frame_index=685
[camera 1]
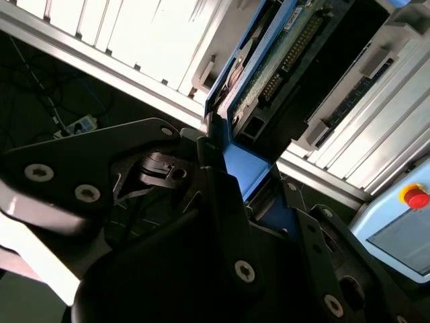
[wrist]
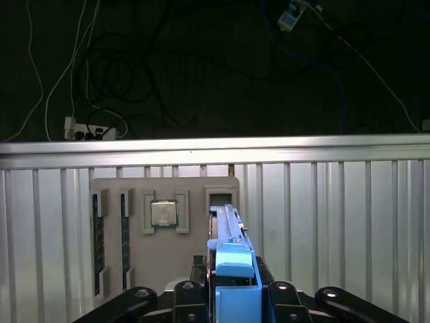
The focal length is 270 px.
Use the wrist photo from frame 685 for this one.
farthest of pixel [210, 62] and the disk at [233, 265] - pixel [210, 62]
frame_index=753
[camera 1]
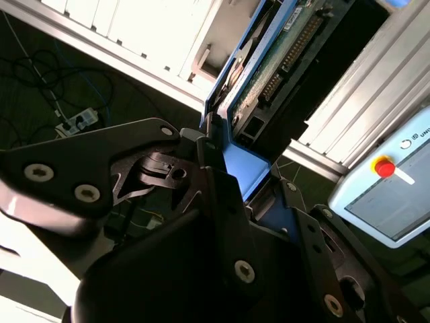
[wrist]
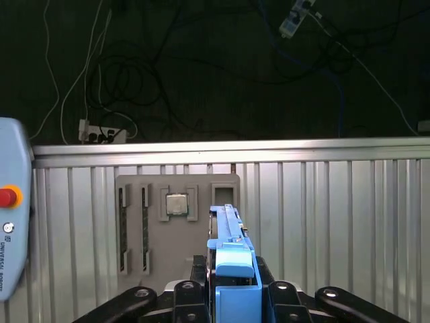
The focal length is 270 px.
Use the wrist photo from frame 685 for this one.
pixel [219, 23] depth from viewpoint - 1.214 meters
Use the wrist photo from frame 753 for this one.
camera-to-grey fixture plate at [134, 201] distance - 0.442 meters
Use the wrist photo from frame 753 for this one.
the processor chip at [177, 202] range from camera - 0.434 meters
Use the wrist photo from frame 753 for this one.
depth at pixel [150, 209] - 0.443 meters
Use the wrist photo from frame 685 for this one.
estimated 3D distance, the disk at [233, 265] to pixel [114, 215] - 0.288 meters
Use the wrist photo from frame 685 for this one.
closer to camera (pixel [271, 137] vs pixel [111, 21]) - pixel [271, 137]
